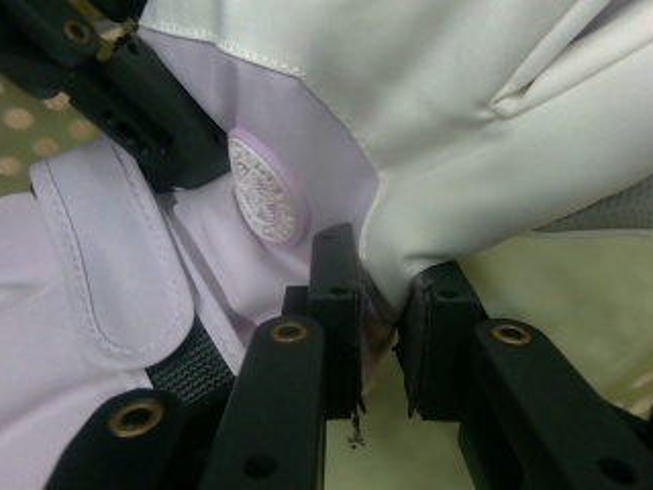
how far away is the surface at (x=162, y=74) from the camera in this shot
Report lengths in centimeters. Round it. I'd say 9 cm.
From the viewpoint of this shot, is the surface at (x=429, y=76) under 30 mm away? no
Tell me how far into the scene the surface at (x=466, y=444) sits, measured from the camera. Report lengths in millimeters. Estimated at 79 mm.
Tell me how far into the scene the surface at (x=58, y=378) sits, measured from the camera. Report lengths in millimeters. That's 87 mm.
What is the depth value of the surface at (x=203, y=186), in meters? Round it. Depth: 0.10 m.
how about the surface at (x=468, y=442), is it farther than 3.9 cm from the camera yes
